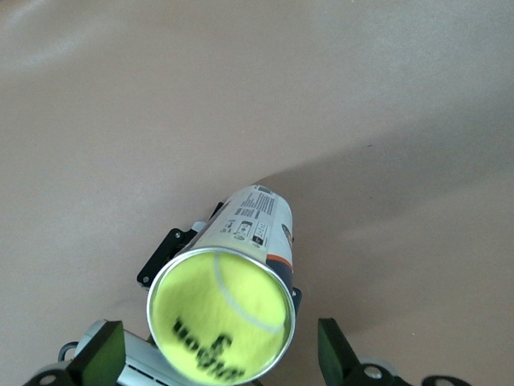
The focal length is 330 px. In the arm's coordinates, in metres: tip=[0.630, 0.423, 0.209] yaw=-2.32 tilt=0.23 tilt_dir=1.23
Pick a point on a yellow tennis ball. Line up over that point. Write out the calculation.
Yellow tennis ball: pixel (217, 309)
Going straight down, the gripper lands at: (221, 324)
Gap right in the image ~ 0.000 m
Gap up in the image ~ 0.013 m
Image right, in the arm's axes = (cos(yaw), sin(yaw)) = (cos(-2.32), sin(-2.32)) = (-0.681, -0.732)
Image up, in the arm's axes = (-sin(yaw), cos(yaw)) = (0.732, -0.681)
Move = gap right * image right + gap up * image up = 0.000 * (-0.681, -0.732) + 0.013 * (0.732, -0.681) = (0.010, -0.009) m
Target = tip + move = (0.630, 0.423) + (0.010, -0.009) = (0.640, 0.414) m
Length of the move = sqrt(0.010**2 + (-0.009)**2) = 0.013 m
Lined up already (within 0.02 m)? 0.013 < 0.02, so yes
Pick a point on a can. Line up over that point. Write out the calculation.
Can: pixel (250, 228)
Going straight down, the gripper lands at: (221, 324)
Gap right in the image ~ 0.008 m
Gap up in the image ~ 0.040 m
Image right, in the arm's axes = (cos(yaw), sin(yaw)) = (cos(-2.32), sin(-2.32)) = (-0.681, -0.732)
Image up, in the arm's axes = (-sin(yaw), cos(yaw)) = (0.732, -0.681)
Move = gap right * image right + gap up * image up = 0.008 * (-0.681, -0.732) + 0.040 * (0.732, -0.681) = (0.024, -0.033) m
Target = tip + move = (0.630, 0.423) + (0.024, -0.033) = (0.654, 0.390) m
Length of the move = sqrt(0.024**2 + (-0.033)**2) = 0.041 m
Lined up already (within 0.02 m)? 0.041 >= 0.02, so no
